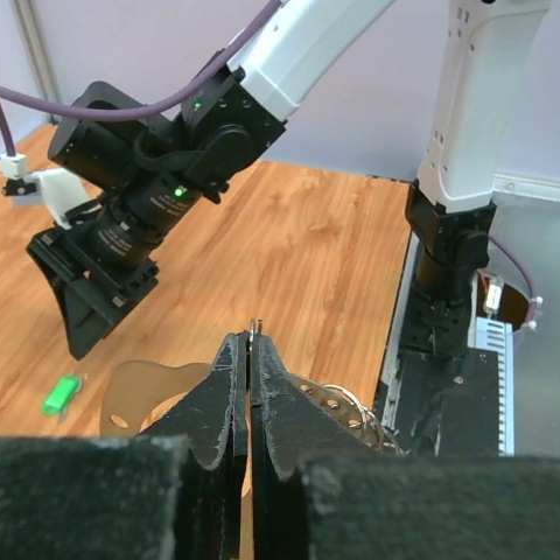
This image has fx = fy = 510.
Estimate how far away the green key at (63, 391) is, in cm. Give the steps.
Physical span ≈ 4.7 cm
Opposite edges: (46, 414), (76, 375)
Span in pixels = √((76 − 46)² + (414 − 375)²) = 49 px
Depth = focal length × physical span / span in pixels = 510 × 4.7 / 49 = 48.9 cm
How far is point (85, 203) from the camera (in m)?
0.452
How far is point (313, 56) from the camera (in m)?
0.351
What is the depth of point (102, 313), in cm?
43.8
